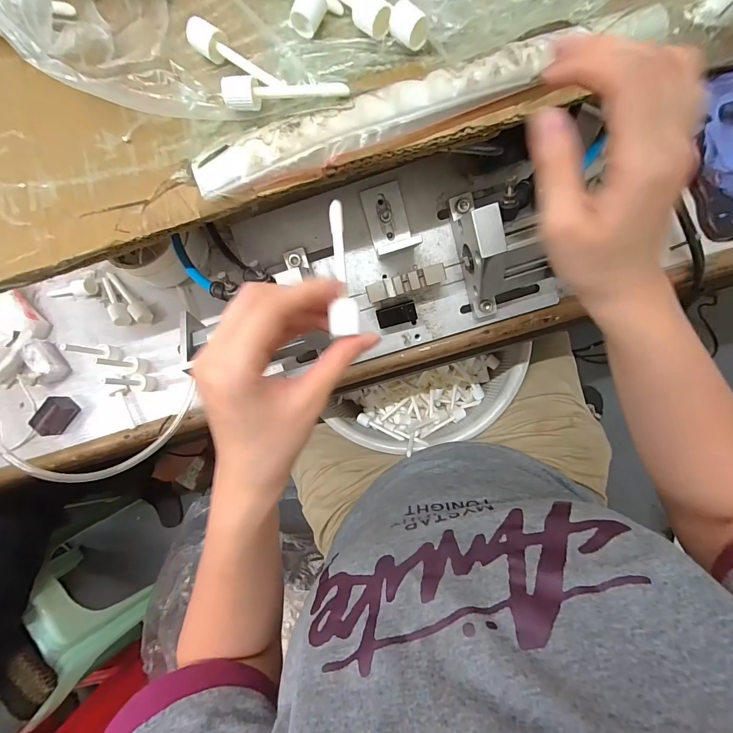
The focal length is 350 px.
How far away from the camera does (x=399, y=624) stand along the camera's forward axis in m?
0.20

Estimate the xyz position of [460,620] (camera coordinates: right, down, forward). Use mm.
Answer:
(50, 135, 188)

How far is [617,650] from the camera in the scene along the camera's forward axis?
159mm

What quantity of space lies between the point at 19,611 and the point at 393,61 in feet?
3.36

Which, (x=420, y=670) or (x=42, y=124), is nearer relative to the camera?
(x=420, y=670)

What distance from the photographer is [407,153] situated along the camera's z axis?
23.6 cm

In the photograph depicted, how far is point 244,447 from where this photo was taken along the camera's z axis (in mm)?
184

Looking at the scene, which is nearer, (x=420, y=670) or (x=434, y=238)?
(x=420, y=670)

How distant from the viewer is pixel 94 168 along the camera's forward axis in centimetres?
26.2

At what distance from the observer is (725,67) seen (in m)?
0.36

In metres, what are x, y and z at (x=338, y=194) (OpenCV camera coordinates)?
(-0.025, -0.154, 0.315)

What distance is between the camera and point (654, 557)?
0.607ft

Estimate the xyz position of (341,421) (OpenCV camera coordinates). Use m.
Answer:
(-0.038, 0.084, 0.539)

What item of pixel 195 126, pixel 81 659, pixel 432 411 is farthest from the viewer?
pixel 81 659

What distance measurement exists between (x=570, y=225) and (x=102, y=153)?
0.33 metres

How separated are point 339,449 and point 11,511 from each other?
60.4cm

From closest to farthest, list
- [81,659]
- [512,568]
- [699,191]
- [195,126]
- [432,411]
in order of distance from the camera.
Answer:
1. [512,568]
2. [195,126]
3. [699,191]
4. [432,411]
5. [81,659]

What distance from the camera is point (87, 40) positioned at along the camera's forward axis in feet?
0.79

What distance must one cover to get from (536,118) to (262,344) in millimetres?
188

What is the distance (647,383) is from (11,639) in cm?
104.9

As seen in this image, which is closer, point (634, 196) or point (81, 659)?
point (634, 196)

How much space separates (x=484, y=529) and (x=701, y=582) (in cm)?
10.7

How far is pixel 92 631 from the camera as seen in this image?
747mm
